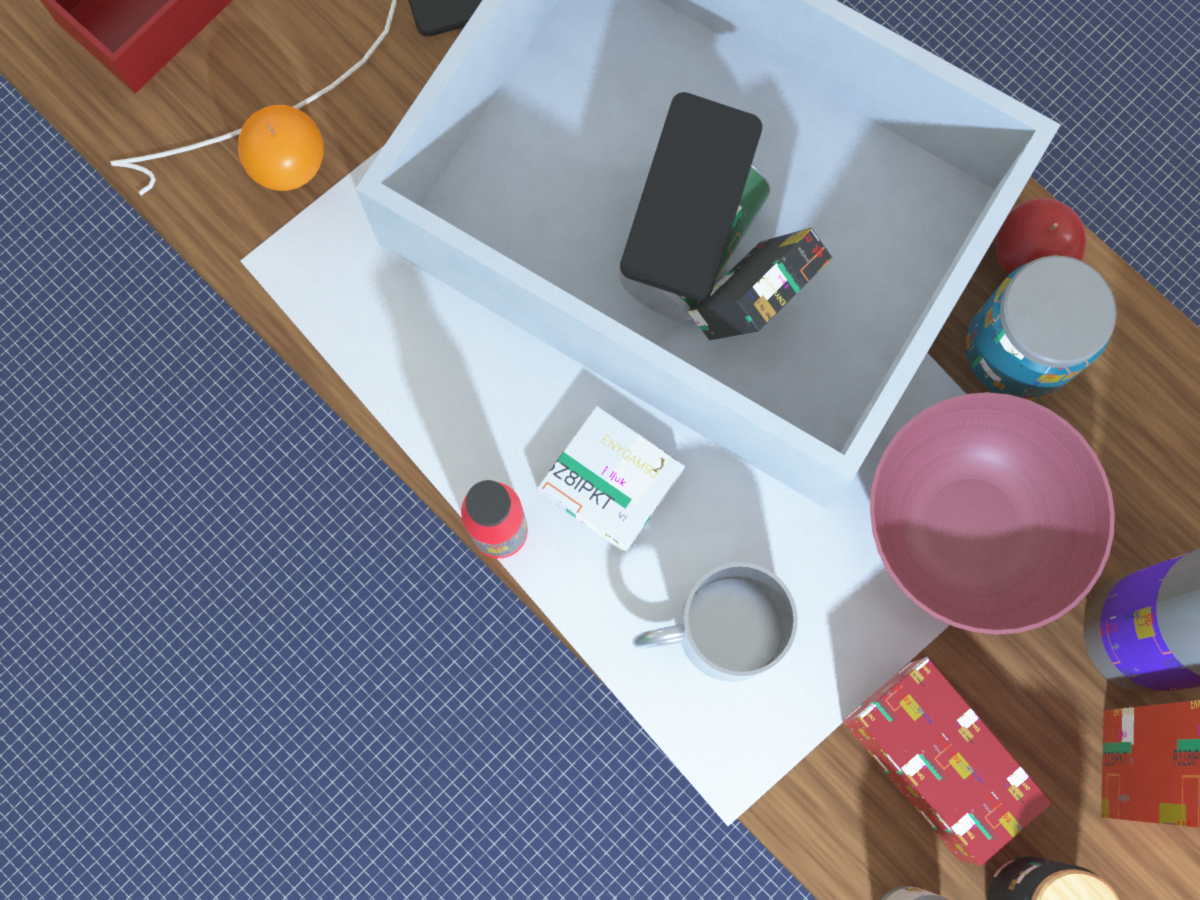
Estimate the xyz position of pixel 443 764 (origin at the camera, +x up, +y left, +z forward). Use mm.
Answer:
(-386, 192, 1933)

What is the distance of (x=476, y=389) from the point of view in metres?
1.200

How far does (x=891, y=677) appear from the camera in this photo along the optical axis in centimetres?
115.8

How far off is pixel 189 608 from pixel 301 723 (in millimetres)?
203

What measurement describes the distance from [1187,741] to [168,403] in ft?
4.619

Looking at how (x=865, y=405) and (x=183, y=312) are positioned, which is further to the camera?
(x=183, y=312)

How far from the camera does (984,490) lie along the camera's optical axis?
118.1 centimetres

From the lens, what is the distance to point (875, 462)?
1190mm

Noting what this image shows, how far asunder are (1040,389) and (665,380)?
0.282 m

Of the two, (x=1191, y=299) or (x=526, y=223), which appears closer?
(x=526, y=223)

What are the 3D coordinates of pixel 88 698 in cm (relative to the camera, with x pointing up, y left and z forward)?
(-30.7, 63.2, 194.8)

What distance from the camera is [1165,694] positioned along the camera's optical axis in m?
1.157

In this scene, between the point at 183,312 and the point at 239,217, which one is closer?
the point at 239,217

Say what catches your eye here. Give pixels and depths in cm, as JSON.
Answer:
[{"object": "box", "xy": [610, 478], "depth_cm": 116.1}, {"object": "mug", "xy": [732, 623], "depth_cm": 116.2}]

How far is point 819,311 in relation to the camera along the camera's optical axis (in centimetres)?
121.0

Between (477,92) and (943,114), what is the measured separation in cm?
35.0

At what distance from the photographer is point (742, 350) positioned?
3.948 feet

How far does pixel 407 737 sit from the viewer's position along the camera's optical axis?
6.363 ft
